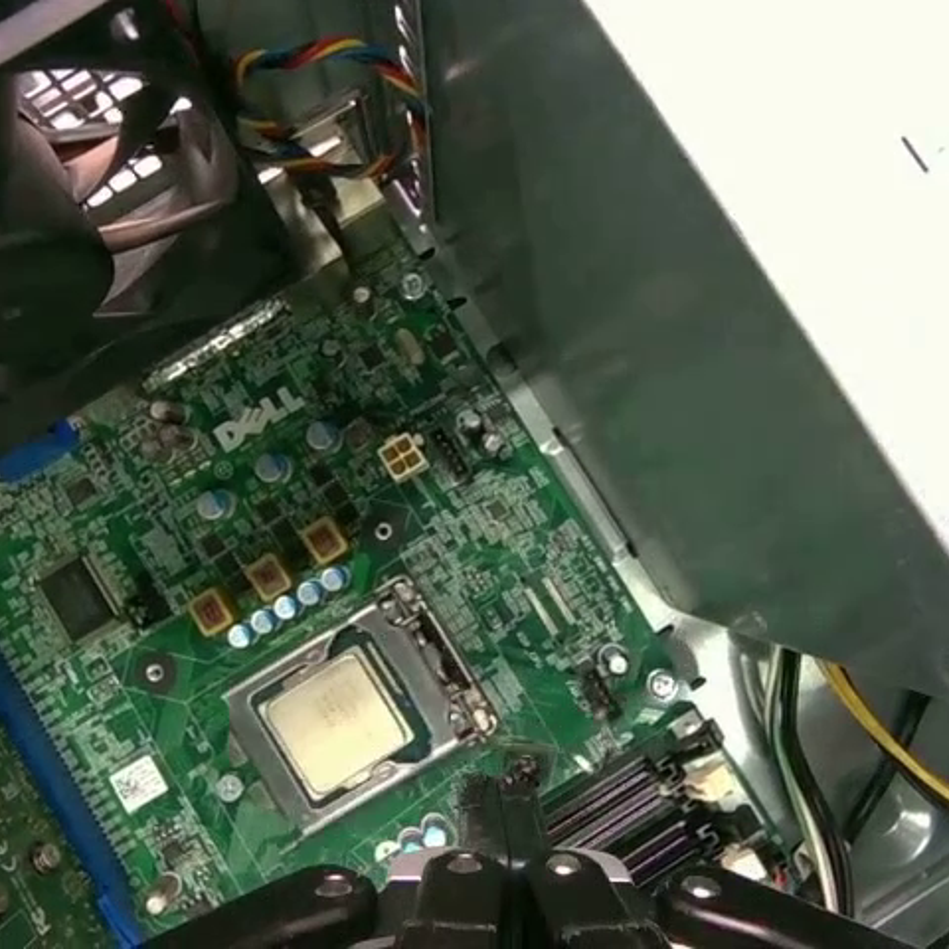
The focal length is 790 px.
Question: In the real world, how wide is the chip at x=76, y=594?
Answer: 15 mm

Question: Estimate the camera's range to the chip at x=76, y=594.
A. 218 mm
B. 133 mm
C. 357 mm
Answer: A

